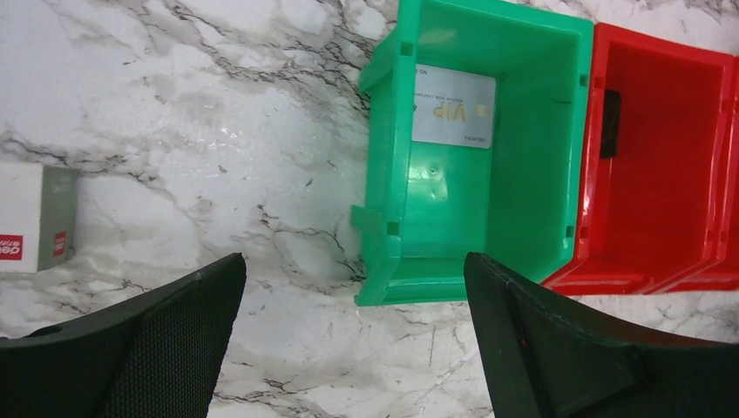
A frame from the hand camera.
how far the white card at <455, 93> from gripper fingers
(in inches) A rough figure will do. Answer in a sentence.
Distance from the claw tips to the white card at <455, 93> is estimated at 7 in.

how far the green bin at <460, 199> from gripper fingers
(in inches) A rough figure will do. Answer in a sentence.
Distance from the claw tips to the green bin at <460, 199> is estimated at 6 in.

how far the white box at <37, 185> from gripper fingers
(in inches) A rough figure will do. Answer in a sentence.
Distance from the claw tips to the white box at <37, 185> is estimated at 6 in.

